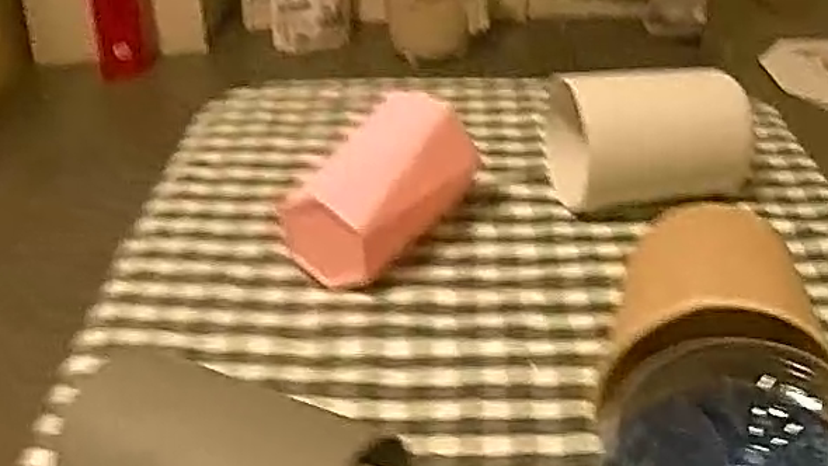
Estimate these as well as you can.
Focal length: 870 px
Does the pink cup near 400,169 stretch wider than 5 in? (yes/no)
No
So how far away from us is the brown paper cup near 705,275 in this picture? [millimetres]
278 mm
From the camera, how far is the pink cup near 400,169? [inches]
15.6 in
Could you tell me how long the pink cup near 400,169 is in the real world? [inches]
4.2 in
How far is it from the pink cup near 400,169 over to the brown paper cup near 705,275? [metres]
0.170 m
